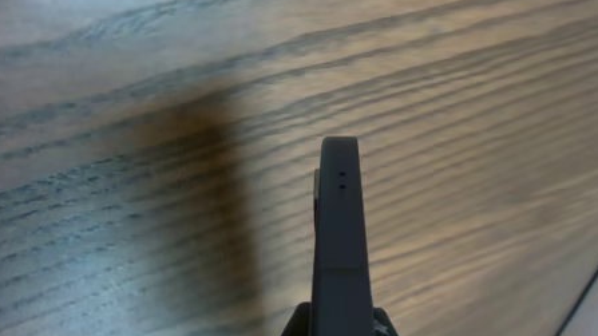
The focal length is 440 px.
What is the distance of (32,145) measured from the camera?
118 mm

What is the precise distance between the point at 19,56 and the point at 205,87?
0.145 feet

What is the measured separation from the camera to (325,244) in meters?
0.085

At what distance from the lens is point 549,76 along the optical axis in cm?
21.6

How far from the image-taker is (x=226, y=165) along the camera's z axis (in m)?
0.146

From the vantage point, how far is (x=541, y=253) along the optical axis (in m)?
0.300

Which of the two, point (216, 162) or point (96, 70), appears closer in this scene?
point (96, 70)

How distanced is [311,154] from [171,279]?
0.065 meters

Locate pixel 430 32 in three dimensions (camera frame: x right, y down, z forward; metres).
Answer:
(0.051, -0.053, 0.165)

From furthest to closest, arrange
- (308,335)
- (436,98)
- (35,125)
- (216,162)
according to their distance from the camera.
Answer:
1. (436,98)
2. (216,162)
3. (35,125)
4. (308,335)

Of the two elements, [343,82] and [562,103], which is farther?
[562,103]

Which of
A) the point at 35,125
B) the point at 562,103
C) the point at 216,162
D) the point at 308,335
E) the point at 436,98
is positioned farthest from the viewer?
the point at 562,103

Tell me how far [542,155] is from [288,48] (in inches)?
7.23

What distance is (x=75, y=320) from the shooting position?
14.3 centimetres

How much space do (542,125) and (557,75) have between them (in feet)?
0.092

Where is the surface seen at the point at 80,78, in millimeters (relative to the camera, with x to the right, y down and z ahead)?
(-55, -23, 116)

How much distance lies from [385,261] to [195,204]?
4.10 inches

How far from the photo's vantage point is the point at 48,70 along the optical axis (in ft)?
0.369

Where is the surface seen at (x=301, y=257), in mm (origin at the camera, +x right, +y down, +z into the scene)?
(1, 37, 180)

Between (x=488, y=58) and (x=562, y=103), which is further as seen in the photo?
(x=562, y=103)

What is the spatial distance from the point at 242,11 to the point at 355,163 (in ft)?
0.193

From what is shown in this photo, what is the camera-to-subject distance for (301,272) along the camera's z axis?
184 mm

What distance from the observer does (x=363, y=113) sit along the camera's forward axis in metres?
0.165
